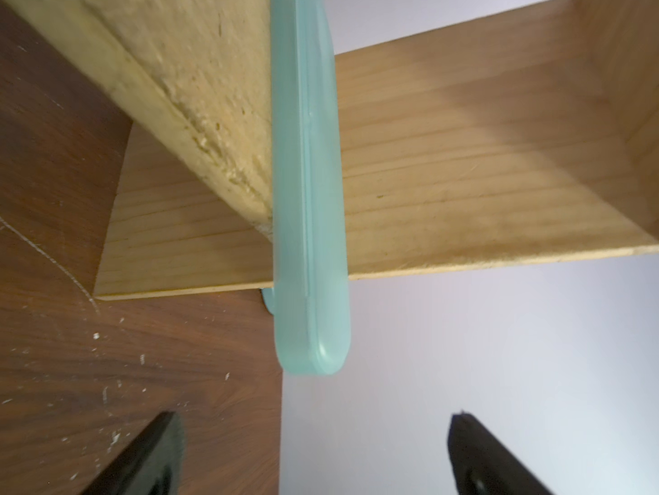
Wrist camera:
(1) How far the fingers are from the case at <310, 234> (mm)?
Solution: 68
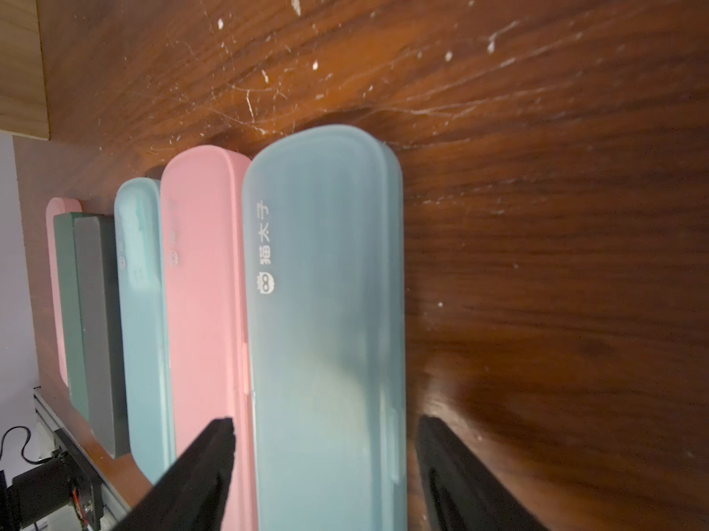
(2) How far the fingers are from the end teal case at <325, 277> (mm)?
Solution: 53
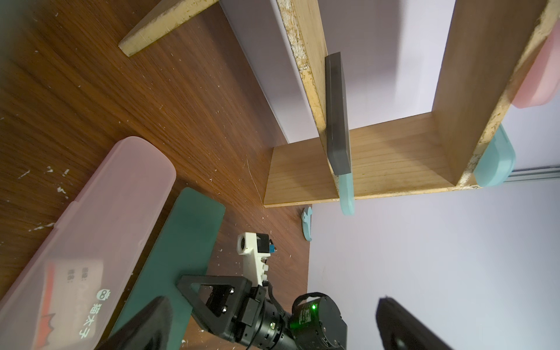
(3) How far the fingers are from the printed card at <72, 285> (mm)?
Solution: 203
